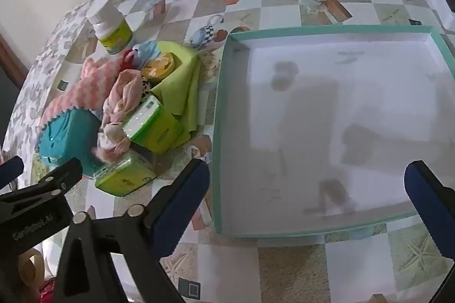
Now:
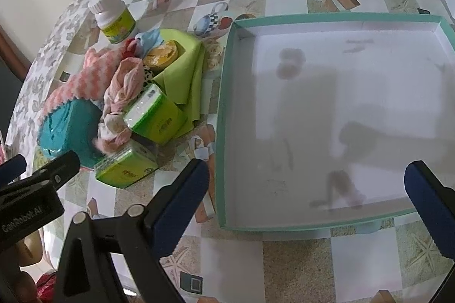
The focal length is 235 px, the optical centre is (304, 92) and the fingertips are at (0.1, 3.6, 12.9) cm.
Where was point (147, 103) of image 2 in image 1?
[145, 114]
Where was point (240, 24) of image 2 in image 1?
[235, 37]
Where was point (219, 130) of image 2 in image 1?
[216, 141]
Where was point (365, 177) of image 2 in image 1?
[358, 185]
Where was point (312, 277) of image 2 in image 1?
[307, 282]
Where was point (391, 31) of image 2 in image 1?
[382, 42]
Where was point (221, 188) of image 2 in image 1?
[217, 196]
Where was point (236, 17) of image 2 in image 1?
[231, 30]
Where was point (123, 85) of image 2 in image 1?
[122, 96]
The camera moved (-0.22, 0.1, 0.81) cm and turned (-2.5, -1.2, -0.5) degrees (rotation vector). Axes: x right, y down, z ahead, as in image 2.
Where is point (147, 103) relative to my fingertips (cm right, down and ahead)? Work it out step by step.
In image 1: (145, 114)
Lens distortion: too large to triangulate
Estimated depth ≈ 18.3 cm
Right of the camera ≈ -14.6 cm
Down from the camera ≈ 1.0 cm
Offset = (right, down, depth) − fingertips = (-14.6, 1.0, 18.3) − (0.1, 3.6, 12.9) = (-14.7, -2.6, 5.4) cm
Between the fingers? no
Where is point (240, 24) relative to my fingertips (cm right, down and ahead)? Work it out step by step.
In image 1: (235, 37)
Lens distortion: small
Without the rotation = (235, 37) rotated by (2.5, 1.2, 0.5) degrees = (240, 26)
Disparity in y = 26 − 24 = 2 px, too small to triangulate
Estimated depth ≈ 28.0 cm
Right of the camera ≈ -8.2 cm
Down from the camera ≈ -8.6 cm
Offset = (right, down, depth) − fingertips = (-8.2, -8.6, 28.0) − (0.1, 3.6, 12.9) = (-8.3, -12.2, 15.1) cm
Between the fingers? no
